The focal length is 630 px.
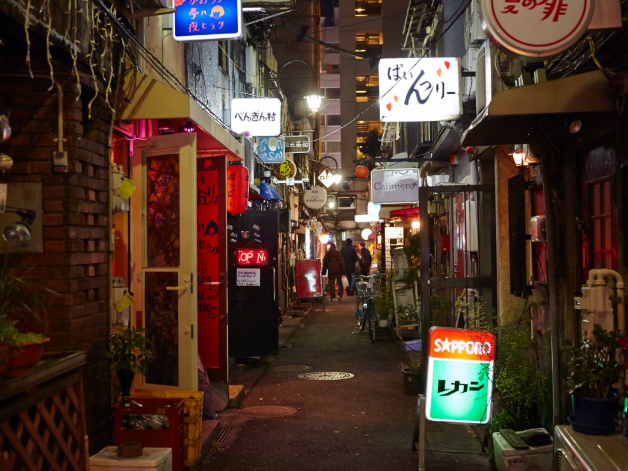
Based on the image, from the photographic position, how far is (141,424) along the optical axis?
20.4 feet

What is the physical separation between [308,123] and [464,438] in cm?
3019

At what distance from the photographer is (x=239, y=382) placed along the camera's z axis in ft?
37.0

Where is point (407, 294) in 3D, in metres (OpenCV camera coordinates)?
(2.33, 1.46, 15.58)

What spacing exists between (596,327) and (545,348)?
10.3 ft

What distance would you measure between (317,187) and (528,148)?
2147 centimetres

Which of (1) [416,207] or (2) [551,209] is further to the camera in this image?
(1) [416,207]

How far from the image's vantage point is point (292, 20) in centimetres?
3328

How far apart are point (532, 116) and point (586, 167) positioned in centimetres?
80

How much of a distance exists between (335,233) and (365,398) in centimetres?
5236

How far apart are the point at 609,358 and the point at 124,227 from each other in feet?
18.8

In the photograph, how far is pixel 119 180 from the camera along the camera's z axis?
673 cm

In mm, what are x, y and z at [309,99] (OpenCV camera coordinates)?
(-156, -5192, 23897)

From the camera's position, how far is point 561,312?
275 inches

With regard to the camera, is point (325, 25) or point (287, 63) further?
point (325, 25)

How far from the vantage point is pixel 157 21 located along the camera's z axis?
9592 millimetres

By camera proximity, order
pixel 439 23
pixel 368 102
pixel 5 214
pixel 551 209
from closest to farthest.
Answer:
pixel 5 214
pixel 551 209
pixel 439 23
pixel 368 102

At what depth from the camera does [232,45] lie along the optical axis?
55.6ft

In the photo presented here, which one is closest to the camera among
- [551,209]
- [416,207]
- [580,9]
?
[580,9]

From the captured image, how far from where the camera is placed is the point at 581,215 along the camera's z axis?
22.0 feet

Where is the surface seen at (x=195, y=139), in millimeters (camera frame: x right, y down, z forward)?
(-1403, -1135, 7464)

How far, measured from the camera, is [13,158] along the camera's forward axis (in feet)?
18.5

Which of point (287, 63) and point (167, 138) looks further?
point (287, 63)
